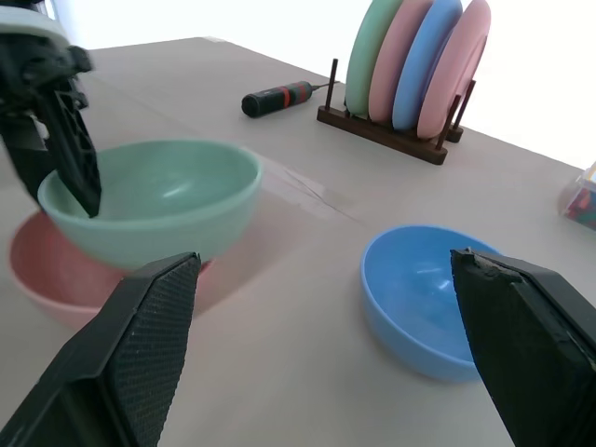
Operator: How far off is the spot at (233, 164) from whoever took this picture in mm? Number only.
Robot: 299
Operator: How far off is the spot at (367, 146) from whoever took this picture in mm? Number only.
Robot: 533
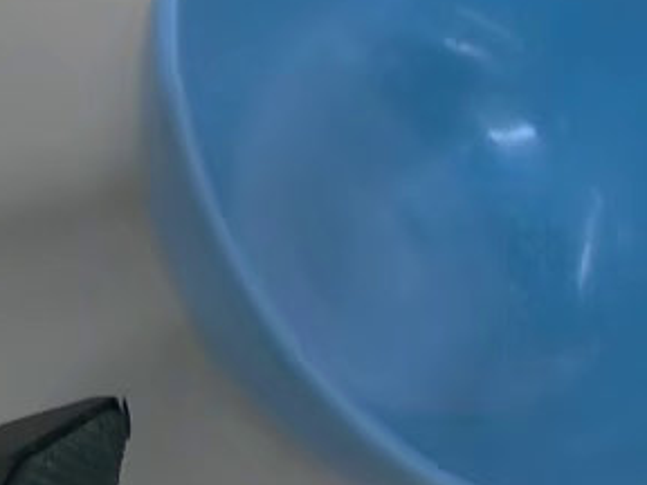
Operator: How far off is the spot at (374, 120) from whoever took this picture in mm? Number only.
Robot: 204
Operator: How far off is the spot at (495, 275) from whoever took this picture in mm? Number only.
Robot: 210
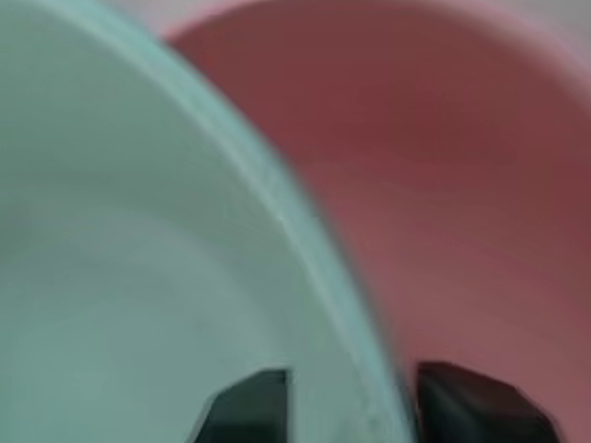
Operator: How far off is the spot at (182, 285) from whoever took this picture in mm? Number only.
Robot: 123
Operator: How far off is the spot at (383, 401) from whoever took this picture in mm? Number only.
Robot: 81
